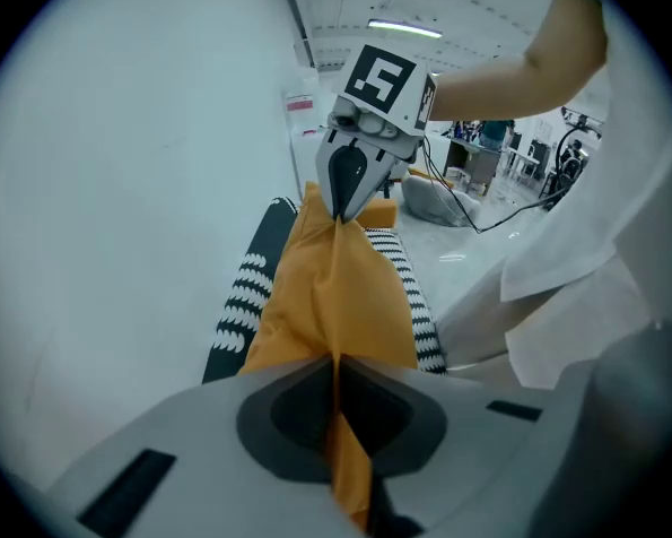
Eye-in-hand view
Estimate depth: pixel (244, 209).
52.2 cm

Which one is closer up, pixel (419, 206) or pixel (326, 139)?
pixel (326, 139)

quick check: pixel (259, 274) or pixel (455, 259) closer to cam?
pixel (259, 274)

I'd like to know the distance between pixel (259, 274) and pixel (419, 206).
168.5 cm

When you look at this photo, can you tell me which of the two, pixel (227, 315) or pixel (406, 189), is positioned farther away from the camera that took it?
pixel (406, 189)

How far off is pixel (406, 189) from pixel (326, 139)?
172.7 cm

